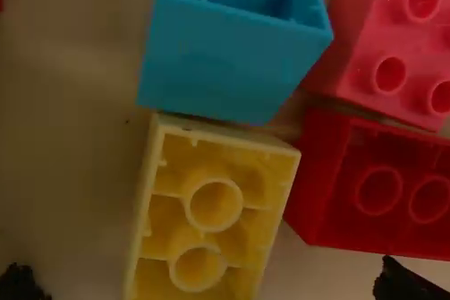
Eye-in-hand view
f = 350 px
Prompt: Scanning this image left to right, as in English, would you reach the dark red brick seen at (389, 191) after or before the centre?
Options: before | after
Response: after

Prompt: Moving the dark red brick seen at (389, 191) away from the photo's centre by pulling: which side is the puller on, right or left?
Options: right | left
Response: right

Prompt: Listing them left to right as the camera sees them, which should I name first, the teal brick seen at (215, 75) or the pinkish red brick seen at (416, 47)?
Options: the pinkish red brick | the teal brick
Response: the teal brick

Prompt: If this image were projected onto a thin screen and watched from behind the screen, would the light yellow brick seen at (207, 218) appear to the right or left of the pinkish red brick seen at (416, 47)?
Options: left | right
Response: right

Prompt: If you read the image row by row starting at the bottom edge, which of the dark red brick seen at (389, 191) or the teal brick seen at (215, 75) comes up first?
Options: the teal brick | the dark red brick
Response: the dark red brick

